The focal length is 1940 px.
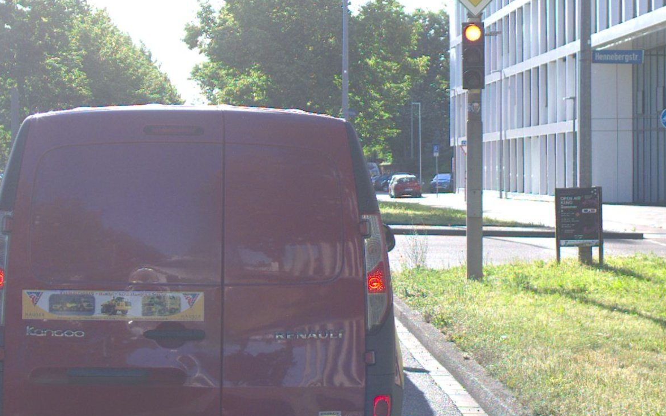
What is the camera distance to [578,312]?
1833 centimetres

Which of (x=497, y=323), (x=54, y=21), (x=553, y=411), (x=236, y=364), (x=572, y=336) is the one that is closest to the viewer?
(x=236, y=364)

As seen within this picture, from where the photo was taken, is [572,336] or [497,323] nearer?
[572,336]

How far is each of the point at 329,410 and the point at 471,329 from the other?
362 inches

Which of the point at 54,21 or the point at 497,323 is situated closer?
the point at 497,323

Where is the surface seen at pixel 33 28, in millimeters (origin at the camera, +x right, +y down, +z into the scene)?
(-10449, -6220, 67255)

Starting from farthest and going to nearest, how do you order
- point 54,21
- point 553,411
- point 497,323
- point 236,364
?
point 54,21, point 497,323, point 553,411, point 236,364

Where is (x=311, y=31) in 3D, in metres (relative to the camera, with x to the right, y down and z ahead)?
(-0.73, -6.04, 66.78)

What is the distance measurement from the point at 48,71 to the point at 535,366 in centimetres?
5863

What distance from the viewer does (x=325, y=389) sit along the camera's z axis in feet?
24.5

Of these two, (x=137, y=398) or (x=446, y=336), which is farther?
(x=446, y=336)

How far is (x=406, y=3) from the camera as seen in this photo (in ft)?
228

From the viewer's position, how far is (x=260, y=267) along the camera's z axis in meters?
7.48

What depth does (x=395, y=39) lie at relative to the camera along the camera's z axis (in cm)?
6649

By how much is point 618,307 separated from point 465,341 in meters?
3.88

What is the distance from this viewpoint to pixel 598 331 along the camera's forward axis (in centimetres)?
1654

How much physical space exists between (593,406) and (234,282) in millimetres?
4559

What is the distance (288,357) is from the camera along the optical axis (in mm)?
7492

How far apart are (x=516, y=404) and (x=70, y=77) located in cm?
6043

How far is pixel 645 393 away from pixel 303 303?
496 centimetres

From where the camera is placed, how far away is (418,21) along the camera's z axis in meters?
66.3

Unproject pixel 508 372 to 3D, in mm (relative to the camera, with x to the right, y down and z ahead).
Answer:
(1196, 1119, 13305)

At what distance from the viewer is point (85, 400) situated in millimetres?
7548
